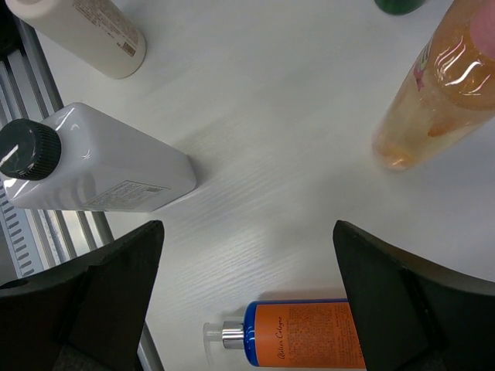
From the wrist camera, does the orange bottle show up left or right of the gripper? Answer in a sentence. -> The orange bottle is positioned to the gripper's right.
